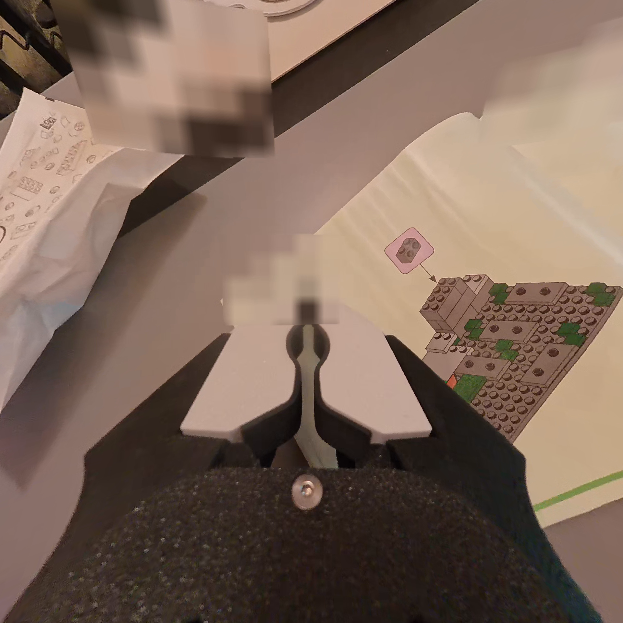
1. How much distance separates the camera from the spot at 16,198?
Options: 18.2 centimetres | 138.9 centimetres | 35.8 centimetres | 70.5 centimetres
18.2 centimetres
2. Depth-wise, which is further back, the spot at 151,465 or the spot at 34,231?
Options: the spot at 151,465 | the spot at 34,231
the spot at 34,231
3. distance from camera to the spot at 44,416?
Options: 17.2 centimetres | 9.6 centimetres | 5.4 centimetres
17.2 centimetres
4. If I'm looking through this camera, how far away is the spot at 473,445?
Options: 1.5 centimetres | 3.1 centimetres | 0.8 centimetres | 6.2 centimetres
6.2 centimetres
